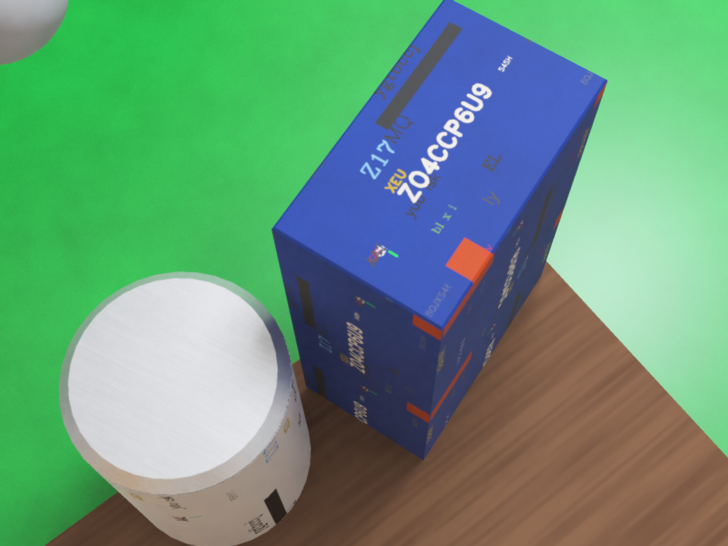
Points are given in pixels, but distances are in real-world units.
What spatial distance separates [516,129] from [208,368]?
12.1cm

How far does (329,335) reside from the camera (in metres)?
0.37

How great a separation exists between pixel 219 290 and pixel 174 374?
0.03 meters

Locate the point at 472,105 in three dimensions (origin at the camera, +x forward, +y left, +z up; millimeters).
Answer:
(331, -32, 50)

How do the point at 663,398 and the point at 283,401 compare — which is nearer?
the point at 283,401

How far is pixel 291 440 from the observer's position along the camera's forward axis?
376mm

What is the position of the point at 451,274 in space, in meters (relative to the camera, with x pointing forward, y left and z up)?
(0.310, -0.025, -0.001)

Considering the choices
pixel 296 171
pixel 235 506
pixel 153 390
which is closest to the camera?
pixel 153 390

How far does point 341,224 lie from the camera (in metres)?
0.32

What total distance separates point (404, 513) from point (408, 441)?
30 mm

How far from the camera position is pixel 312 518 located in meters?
0.44

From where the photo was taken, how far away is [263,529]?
1.398 feet

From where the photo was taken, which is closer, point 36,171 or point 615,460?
point 615,460

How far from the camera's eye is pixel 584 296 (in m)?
0.47

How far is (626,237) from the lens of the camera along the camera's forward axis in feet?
1.59

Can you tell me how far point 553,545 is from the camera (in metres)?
0.43

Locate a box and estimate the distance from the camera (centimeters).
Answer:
(432, 221), 31.7 centimeters

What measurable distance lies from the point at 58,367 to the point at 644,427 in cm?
24.5
